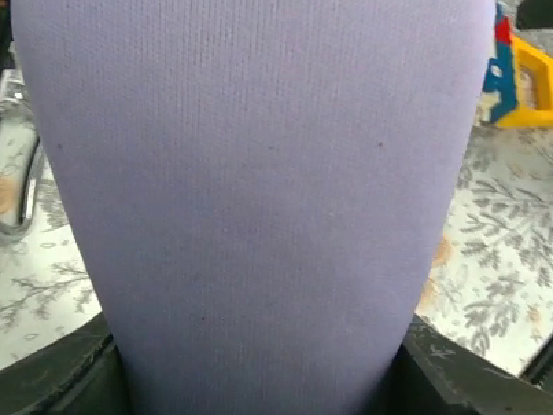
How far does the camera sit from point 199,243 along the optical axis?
8.1 centimetres

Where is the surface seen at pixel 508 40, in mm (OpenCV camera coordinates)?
(204, -146, 523)

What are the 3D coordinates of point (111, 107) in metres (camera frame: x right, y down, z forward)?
(-0.021, -0.012, 0.074)

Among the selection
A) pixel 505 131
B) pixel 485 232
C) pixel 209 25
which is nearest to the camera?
pixel 209 25

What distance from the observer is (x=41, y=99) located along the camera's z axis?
7.9 cm

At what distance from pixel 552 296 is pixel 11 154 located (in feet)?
1.432

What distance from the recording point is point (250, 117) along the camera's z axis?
7.2cm

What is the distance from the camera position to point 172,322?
8.9cm

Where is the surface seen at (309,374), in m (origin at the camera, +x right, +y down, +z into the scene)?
(0.005, 0.026, 0.091)

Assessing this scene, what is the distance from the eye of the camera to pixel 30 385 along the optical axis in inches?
3.18

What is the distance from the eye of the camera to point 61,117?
0.078 meters

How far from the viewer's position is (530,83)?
564 millimetres

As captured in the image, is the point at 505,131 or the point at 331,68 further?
the point at 505,131

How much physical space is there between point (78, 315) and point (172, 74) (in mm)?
350

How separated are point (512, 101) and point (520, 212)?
0.312 ft

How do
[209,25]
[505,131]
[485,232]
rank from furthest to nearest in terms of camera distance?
[505,131] → [485,232] → [209,25]

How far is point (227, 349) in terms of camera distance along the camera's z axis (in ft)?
0.293

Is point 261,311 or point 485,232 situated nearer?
point 261,311

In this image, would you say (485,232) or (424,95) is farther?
(485,232)

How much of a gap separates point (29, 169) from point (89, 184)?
36.0cm

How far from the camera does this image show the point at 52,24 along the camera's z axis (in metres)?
0.073

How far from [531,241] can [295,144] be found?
0.481m
